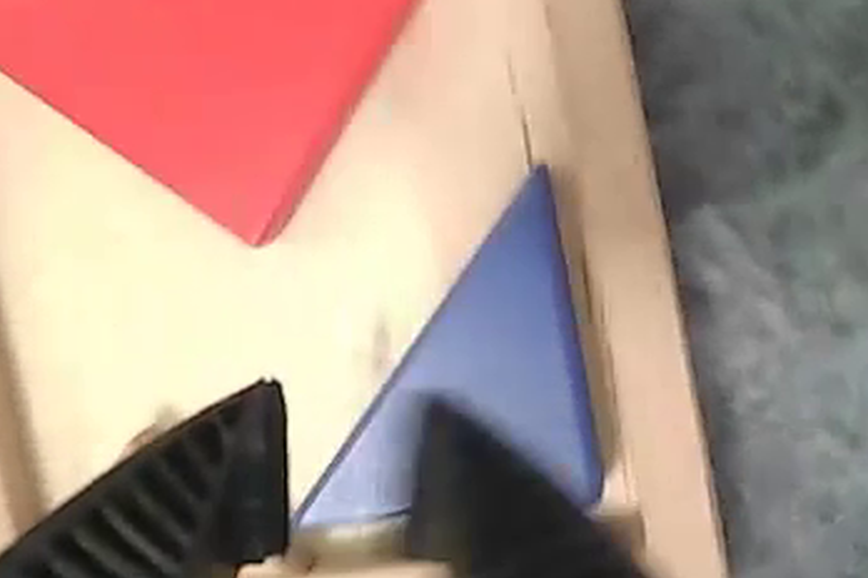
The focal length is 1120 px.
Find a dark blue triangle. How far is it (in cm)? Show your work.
Position in the image: (497, 355)
Edges: (414, 342), (602, 473)
Span in pixels = sqrt((602 - 414)^2 + (473 - 342)^2) = 229 px
Real span: about 3.4 cm
Distance = focal length * real span / span in pixels = 1120 * 3.4 / 229 = 16.6 cm
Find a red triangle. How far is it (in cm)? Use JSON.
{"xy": [210, 43], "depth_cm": 17.0}
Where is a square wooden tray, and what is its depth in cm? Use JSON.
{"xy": [28, 230], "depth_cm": 19.2}
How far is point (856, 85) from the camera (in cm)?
15.3
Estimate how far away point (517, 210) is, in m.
0.166
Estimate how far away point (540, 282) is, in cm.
16.5
